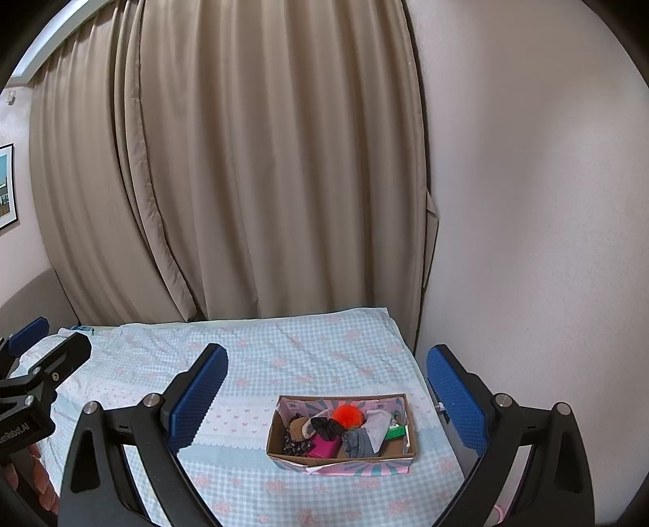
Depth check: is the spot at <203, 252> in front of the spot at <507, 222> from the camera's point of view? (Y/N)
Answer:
N
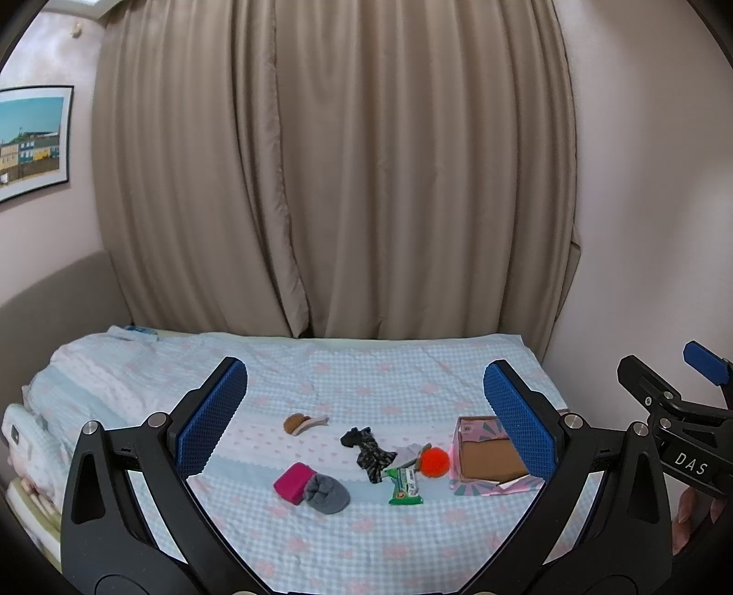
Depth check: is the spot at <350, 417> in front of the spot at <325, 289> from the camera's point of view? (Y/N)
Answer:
Y
